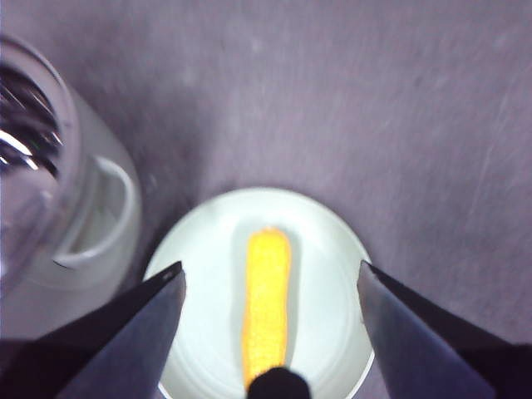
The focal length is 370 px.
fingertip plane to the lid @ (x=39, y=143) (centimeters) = 22.8
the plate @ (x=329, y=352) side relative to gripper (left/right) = right
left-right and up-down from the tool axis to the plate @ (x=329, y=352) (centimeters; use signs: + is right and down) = [4.8, 16.2]
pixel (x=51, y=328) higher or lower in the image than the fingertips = lower
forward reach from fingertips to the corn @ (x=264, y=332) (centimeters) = 11.6
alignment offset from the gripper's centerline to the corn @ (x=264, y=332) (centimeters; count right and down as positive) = [-0.6, 12.9]
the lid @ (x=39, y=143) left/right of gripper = left
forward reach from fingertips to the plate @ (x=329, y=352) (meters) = 0.131
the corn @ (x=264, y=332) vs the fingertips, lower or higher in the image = lower
